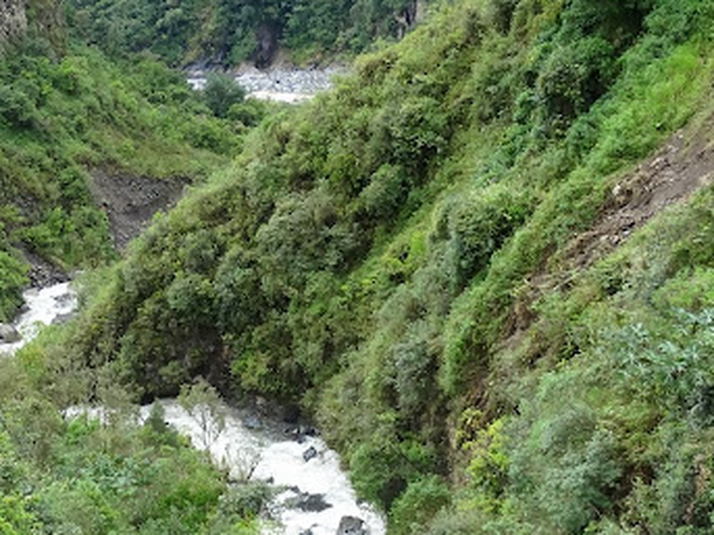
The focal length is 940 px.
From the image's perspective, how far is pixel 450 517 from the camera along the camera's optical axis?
16819 mm

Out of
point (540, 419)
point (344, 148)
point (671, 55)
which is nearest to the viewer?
point (540, 419)

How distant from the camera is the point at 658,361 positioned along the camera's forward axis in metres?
11.3

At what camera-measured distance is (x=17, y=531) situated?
11.9 meters

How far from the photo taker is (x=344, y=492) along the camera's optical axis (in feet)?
81.3

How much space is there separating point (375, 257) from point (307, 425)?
5661mm

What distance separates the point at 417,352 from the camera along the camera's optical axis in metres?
22.6

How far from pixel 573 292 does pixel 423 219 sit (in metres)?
10.7

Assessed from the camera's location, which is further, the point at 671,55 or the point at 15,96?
the point at 15,96

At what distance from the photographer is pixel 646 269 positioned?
15167 mm

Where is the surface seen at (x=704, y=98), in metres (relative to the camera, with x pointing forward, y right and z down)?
(20.55, 6.67, -3.17)

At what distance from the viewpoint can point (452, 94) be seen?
96.9 feet

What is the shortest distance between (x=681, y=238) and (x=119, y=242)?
48.4 metres

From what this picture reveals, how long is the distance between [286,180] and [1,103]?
32863 millimetres

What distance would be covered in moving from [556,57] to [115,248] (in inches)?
1535

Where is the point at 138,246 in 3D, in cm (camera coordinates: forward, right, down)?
(3496, -818, -79)

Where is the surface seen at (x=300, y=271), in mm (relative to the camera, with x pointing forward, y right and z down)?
(30192, -1835, 171)

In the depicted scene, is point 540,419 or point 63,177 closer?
point 540,419

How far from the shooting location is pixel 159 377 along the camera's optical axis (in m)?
32.6

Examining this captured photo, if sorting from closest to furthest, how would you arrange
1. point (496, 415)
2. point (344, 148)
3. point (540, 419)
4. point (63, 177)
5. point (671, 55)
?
1. point (540, 419)
2. point (496, 415)
3. point (671, 55)
4. point (344, 148)
5. point (63, 177)

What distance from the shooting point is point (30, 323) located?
148ft

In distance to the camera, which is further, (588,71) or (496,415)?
(588,71)

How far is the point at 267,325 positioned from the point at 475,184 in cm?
880
